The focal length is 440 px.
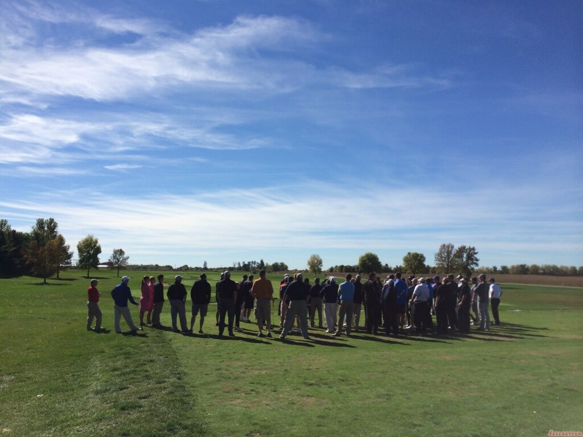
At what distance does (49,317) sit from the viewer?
2008 centimetres

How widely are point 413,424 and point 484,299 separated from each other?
12.9 meters

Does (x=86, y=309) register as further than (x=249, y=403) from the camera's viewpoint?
Yes

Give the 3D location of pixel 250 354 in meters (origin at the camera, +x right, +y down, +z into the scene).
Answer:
(-1.05, 3.47, 11.21)

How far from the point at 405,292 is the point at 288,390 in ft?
30.5

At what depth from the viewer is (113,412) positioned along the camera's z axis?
6637mm

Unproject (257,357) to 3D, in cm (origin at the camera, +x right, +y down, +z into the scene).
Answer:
(-84, 343, 1084)

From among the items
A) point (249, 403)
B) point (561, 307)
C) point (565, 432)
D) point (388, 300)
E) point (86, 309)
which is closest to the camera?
point (565, 432)

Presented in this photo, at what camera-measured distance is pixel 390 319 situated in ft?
52.1

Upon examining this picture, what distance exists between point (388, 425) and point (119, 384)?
5.08 m

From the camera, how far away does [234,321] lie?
1830 cm

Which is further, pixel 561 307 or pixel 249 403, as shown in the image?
pixel 561 307

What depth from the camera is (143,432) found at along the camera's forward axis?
19.1ft

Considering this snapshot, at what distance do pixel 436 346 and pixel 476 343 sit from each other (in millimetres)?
1517

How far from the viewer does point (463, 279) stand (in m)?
17.7

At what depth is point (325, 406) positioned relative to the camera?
22.7 ft

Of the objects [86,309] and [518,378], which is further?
[86,309]

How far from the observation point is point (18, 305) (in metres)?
26.3

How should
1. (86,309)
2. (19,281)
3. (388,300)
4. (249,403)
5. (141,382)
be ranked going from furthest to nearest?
(19,281), (86,309), (388,300), (141,382), (249,403)

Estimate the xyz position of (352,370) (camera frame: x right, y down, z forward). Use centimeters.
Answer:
(131, 329, 952)

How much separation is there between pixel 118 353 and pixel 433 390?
778cm

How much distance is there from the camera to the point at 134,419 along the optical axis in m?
6.30

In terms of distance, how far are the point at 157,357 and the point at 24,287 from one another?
4226 cm
